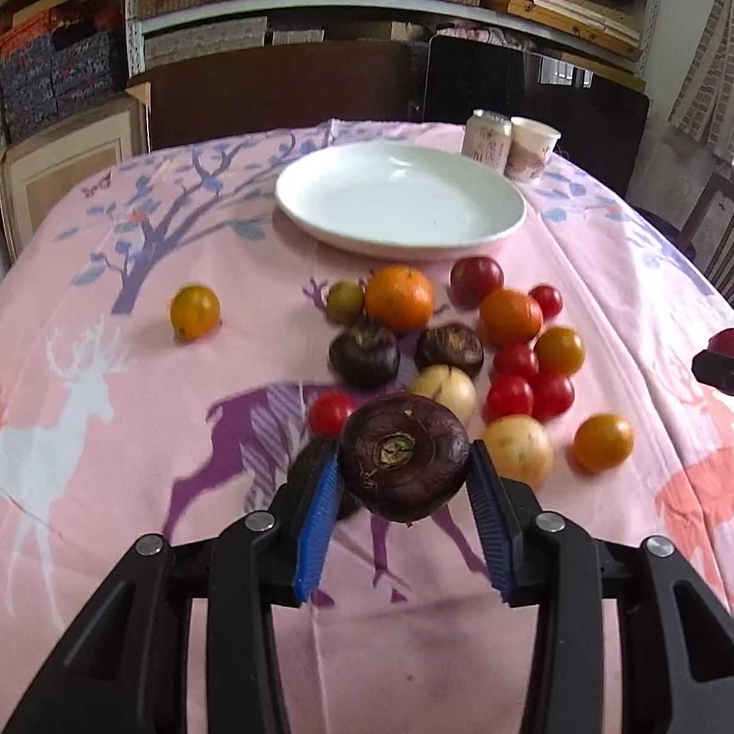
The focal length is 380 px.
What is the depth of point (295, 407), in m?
0.216
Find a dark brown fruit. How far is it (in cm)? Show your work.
Pixel: (403, 445)
Edge pixels: (355, 496), (451, 411)
Span in the image = √((451 - 355)² + (496 - 411)²) = 128 px
True span ≈ 3.9 cm
Depth = focal length × true span / span in the image = 380 × 3.9 / 128 = 11.6 cm
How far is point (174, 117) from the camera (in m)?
0.809
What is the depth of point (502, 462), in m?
0.179
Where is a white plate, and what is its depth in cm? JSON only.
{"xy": [376, 199], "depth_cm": 37.9}
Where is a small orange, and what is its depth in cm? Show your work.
Pixel: (400, 296)
Edge pixels: (370, 278), (430, 316)
Span in the image = √((430 - 370)² + (316 - 278)²) = 71 px
True span ≈ 4.6 cm
Depth = focal length × true span / span in the image = 380 × 4.6 / 71 = 24.6 cm
